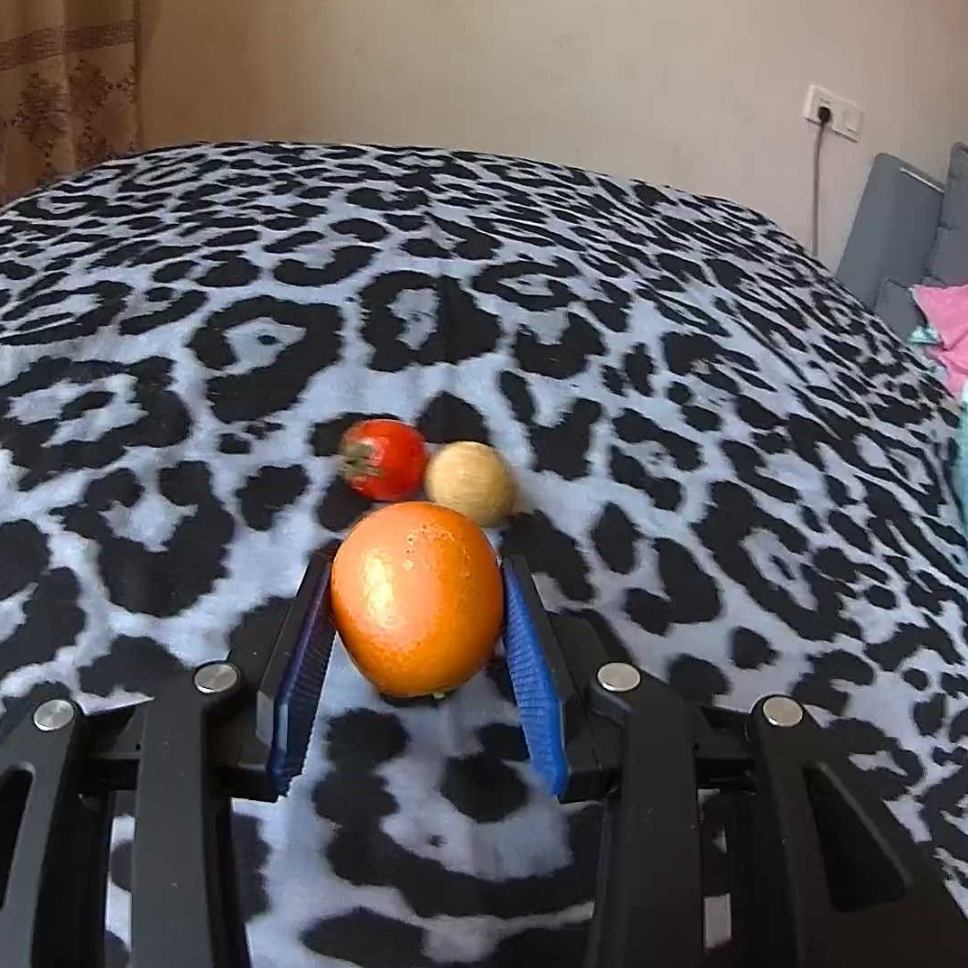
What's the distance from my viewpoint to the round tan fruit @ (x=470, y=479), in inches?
Approximately 6.7 in
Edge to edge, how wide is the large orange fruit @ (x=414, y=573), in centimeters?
Approximately 3.4 cm
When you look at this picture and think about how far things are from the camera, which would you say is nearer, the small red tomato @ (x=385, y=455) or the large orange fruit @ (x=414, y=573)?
The large orange fruit
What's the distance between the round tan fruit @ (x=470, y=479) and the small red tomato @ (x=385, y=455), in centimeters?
Approximately 2.7 cm
